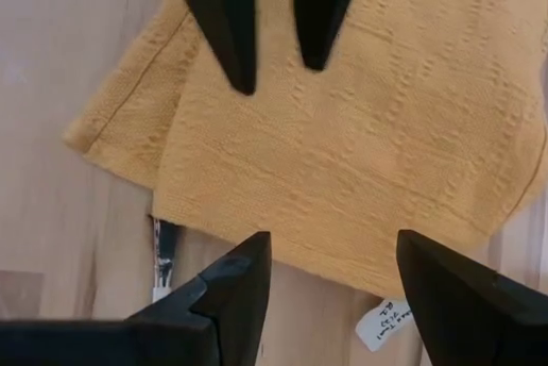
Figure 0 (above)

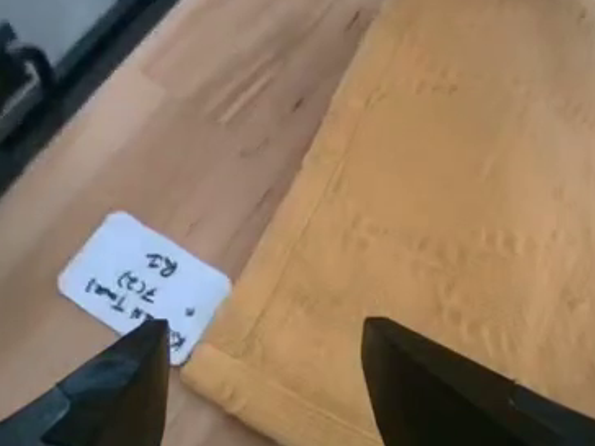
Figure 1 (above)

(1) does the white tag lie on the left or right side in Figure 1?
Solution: left
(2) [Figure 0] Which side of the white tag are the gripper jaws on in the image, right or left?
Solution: left
